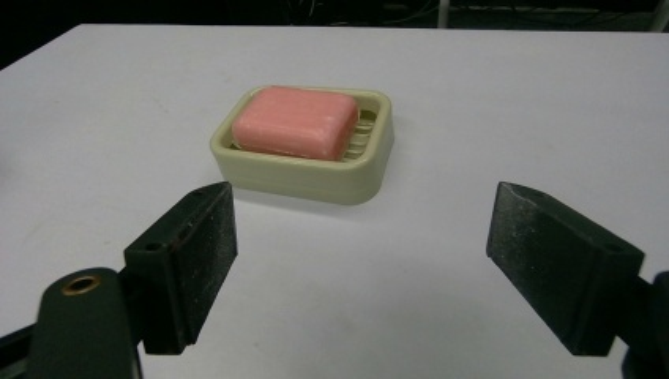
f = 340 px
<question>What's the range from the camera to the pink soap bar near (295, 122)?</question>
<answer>I'd estimate 22.4 centimeters.</answer>
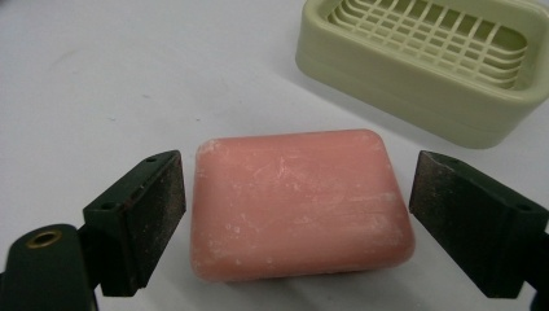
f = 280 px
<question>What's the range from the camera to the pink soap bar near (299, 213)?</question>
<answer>I'd estimate 9.6 centimeters.</answer>
